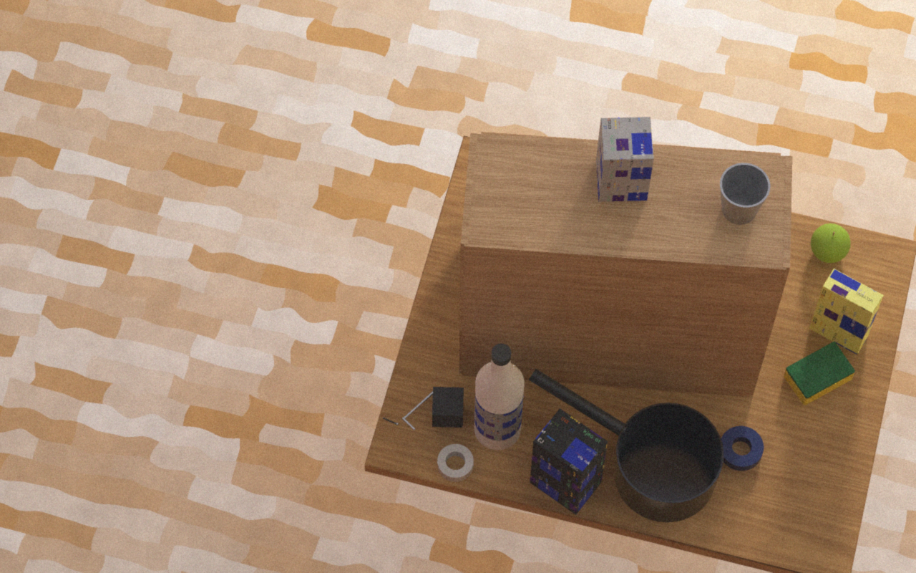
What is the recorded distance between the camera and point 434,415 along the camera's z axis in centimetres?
389.5

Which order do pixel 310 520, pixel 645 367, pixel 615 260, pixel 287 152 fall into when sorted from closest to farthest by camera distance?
pixel 615 260 → pixel 645 367 → pixel 310 520 → pixel 287 152

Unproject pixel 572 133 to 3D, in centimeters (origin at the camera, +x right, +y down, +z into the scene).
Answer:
(23.2, -31.1, 492.3)

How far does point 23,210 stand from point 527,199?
5.207 feet

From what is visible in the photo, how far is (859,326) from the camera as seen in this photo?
3.911 metres

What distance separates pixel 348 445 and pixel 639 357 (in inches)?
36.74

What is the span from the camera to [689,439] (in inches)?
154.63

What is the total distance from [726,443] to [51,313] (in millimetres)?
1499

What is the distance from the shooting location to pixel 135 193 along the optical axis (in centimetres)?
485.9

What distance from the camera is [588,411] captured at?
3.840m

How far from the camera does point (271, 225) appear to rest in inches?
190.14

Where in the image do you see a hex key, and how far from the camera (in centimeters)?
(414, 409), 394.9 centimeters

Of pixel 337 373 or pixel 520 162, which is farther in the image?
pixel 337 373

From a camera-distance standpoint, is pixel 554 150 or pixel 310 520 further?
pixel 310 520

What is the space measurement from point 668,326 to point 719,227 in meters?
0.238

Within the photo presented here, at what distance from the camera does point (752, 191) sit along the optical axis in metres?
3.569

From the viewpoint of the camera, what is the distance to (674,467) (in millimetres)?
3906

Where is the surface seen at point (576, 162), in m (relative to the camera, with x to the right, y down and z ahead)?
(0.177, -0.185, 3.614)
